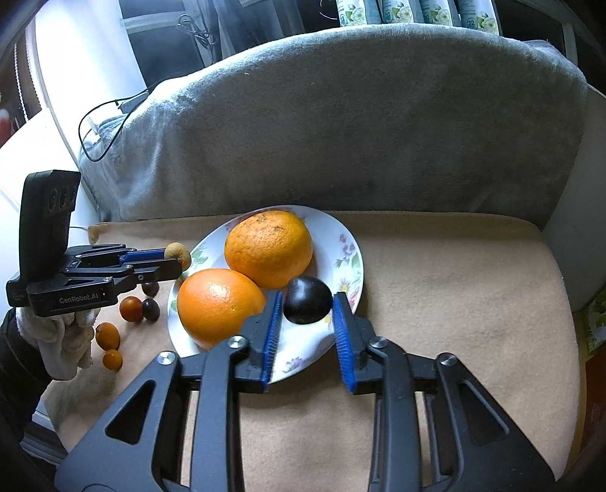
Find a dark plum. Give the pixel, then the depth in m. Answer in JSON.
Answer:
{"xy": [307, 299], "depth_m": 0.114}

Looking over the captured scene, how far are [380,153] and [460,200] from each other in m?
0.092

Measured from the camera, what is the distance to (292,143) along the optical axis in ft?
0.632

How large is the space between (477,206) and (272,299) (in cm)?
20.7

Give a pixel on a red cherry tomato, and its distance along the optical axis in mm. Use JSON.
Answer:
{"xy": [130, 308], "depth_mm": 209}

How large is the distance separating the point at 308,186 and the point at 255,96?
10.0 centimetres

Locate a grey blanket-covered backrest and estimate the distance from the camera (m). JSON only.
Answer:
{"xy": [340, 125], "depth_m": 0.170}

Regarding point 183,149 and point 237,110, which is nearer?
point 237,110

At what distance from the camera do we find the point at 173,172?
0.772 ft

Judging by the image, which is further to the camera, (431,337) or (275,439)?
(431,337)

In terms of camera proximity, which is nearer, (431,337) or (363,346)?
(363,346)

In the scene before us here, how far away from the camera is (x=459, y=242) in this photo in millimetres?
178

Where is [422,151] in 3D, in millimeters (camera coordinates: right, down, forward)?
(98, -73, 164)

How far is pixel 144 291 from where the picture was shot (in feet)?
0.771

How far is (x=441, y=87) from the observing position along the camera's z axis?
12.0 cm

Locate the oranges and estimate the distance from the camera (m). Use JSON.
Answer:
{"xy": [219, 304], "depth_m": 0.134}

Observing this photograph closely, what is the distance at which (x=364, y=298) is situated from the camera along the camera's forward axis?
0.578 feet

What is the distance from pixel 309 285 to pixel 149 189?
0.275 m

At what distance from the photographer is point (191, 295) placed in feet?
0.467

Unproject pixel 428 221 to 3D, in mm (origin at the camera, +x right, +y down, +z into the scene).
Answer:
(119, -18, 199)

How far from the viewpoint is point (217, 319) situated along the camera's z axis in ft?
0.425

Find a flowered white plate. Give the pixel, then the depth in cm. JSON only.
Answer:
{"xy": [348, 249], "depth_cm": 18.6}
